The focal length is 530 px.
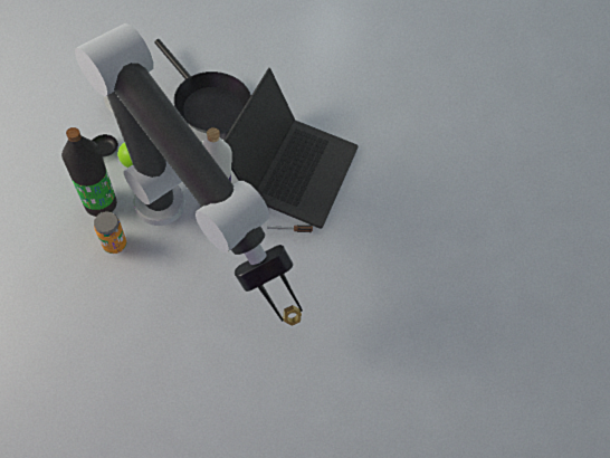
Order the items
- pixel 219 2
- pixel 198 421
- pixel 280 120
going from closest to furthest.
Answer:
pixel 198 421
pixel 280 120
pixel 219 2

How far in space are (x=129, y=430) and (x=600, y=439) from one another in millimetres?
1141

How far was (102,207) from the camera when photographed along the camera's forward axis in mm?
1399

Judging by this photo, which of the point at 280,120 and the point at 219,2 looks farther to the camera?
the point at 219,2

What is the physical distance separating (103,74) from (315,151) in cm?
74.7

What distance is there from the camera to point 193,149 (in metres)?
1.052

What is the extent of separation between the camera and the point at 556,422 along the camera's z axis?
1339 millimetres

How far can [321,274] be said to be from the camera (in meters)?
1.444

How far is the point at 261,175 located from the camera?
1.543m

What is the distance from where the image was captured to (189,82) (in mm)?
1659

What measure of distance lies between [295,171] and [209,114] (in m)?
0.335

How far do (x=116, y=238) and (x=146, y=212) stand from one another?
12.6 cm

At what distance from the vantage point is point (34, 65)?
65.07 inches

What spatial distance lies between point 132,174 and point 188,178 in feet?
0.980

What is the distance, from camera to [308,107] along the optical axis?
5.640ft

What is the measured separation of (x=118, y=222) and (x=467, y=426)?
99.3cm

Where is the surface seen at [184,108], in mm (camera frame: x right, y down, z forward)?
(-375, -375, 1645)

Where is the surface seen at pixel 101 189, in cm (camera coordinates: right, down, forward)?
(-51.9, -10.1, 133.6)

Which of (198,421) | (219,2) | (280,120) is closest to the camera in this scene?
(198,421)

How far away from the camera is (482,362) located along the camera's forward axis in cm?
138.7

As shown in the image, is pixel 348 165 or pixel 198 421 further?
pixel 348 165

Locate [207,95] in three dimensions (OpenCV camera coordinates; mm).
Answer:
(-312, -426, 1682)
